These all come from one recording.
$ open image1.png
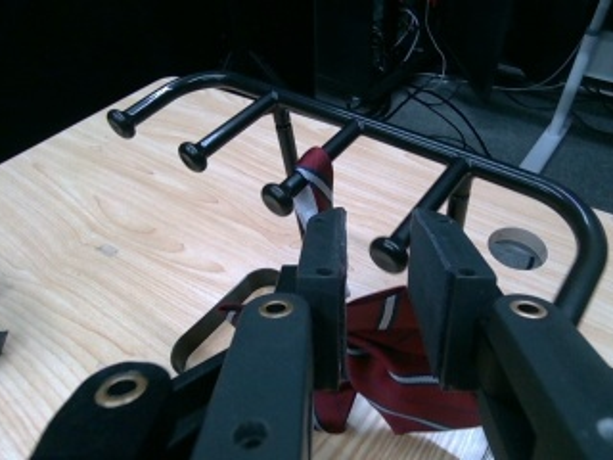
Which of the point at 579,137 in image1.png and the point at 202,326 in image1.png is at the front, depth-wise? The point at 202,326 in image1.png.
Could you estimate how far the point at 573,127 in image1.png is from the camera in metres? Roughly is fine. 1.5 m.
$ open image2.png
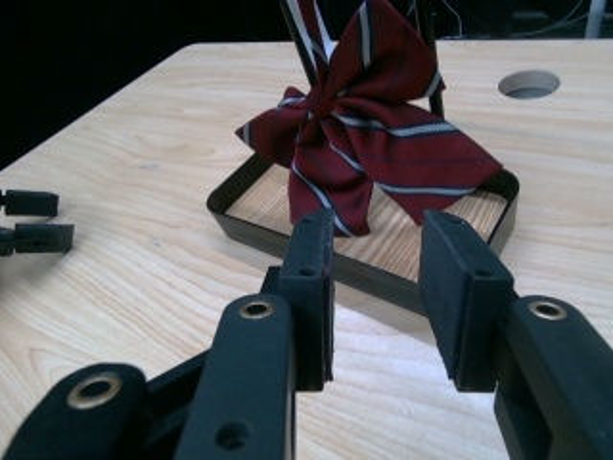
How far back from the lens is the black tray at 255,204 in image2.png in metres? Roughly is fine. 0.3 m.
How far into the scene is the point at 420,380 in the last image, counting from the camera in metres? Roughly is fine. 0.2 m.
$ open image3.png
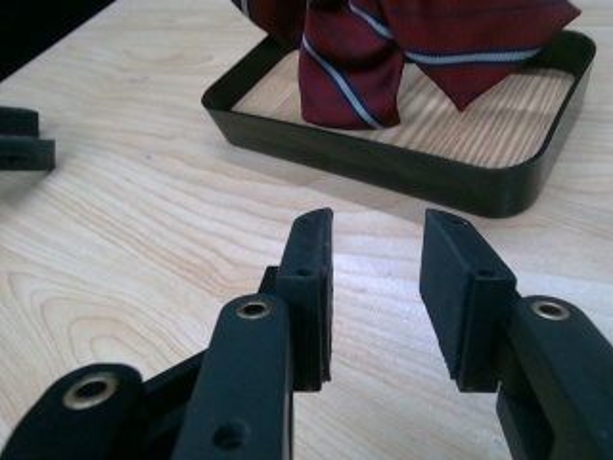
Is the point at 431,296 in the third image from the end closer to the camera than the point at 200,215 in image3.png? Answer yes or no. Yes.
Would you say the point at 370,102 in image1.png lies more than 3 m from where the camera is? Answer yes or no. No.
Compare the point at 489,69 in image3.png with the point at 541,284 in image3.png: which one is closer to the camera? The point at 541,284 in image3.png.
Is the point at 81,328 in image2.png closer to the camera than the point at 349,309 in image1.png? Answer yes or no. No.
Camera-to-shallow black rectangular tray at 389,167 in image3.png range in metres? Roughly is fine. 0.2 m.
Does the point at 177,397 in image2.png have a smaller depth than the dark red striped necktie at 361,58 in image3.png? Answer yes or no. Yes.
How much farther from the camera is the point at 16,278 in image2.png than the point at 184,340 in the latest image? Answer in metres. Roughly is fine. 0.2 m.
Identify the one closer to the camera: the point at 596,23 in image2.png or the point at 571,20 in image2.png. The point at 596,23 in image2.png.
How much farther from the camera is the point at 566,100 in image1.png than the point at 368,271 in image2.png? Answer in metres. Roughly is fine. 1.1 m.
